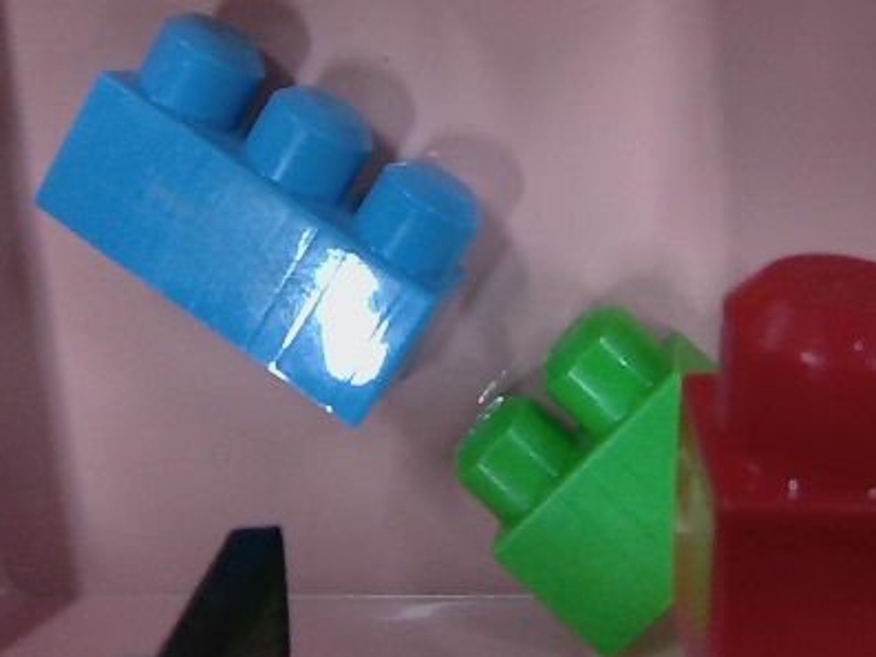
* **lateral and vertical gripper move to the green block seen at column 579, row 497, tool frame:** right: 0.2cm, down: 2.3cm
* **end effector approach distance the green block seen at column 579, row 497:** 7.1cm
